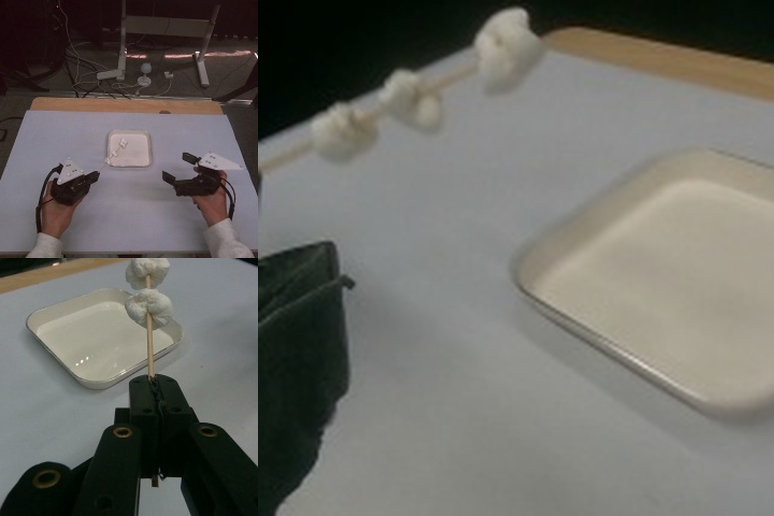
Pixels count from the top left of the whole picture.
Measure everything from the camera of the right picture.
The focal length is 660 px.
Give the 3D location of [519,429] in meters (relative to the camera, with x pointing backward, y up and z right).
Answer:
(-0.269, -0.069, 0.002)

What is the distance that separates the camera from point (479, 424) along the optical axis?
0.277 m

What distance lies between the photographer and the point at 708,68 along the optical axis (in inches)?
21.38

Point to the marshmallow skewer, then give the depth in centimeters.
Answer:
(410, 98), 23.5 centimeters

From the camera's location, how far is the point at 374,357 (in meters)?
0.325

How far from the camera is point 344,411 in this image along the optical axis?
0.301 m

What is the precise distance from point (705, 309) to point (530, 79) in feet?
1.088

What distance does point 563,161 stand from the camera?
0.437 meters

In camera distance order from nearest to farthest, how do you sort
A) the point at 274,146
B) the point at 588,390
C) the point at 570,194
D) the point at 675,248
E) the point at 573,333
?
the point at 588,390 → the point at 573,333 → the point at 675,248 → the point at 570,194 → the point at 274,146

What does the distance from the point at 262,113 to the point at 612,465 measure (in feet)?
1.900

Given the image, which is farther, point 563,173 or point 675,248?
point 563,173

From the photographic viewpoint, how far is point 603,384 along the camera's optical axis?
27.7 cm

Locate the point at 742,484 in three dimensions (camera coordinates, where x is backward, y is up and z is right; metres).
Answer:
(-0.226, -0.080, 0.080)

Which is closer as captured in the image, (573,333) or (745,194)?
(573,333)

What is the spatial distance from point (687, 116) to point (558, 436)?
276 millimetres

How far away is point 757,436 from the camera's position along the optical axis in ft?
0.784

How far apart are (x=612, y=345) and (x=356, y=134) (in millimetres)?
129

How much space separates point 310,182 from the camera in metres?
0.491
